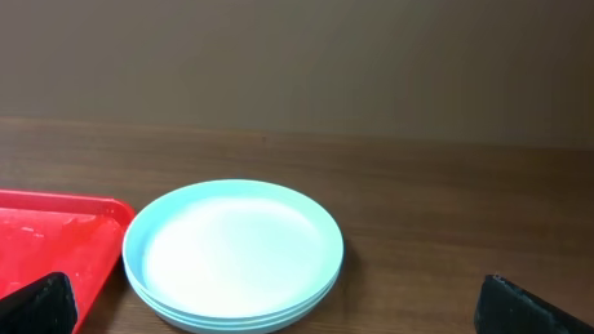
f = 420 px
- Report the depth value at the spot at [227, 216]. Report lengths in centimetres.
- 41.3 cm
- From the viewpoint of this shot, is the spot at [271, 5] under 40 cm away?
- No
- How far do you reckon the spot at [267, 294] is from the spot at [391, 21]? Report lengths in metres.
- 0.392 m
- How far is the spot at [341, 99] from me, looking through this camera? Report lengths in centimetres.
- 60.1 cm
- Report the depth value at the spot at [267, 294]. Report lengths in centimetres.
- 33.5 cm
